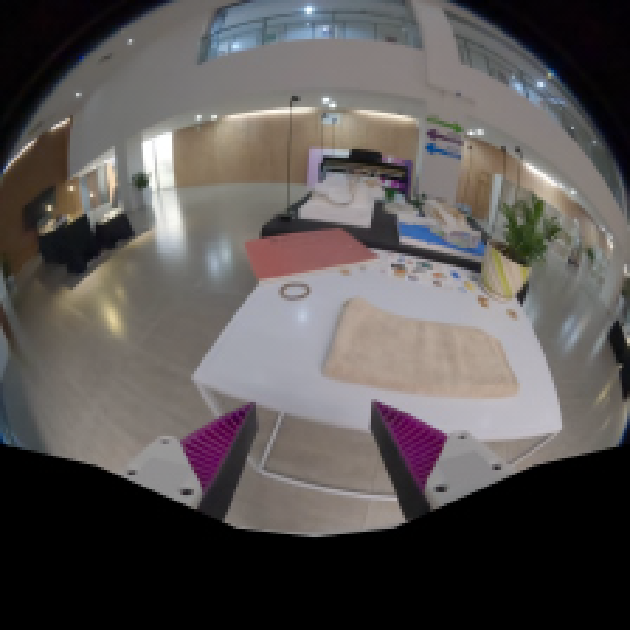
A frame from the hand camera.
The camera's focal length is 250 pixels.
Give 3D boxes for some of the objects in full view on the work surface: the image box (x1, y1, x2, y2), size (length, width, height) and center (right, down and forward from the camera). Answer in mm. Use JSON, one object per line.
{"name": "beige folded towel", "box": [323, 298, 520, 399], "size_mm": [391, 178, 31], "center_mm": [227, 76, 430]}

